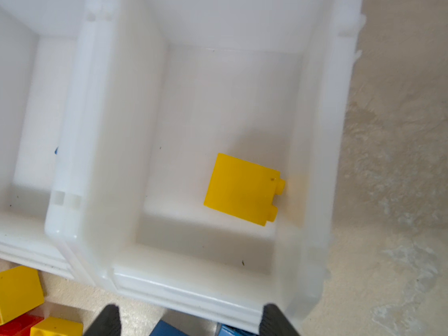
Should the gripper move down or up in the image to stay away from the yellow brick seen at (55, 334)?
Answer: up
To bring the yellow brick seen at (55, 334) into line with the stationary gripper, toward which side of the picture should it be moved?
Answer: right
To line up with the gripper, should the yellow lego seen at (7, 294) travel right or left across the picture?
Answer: right
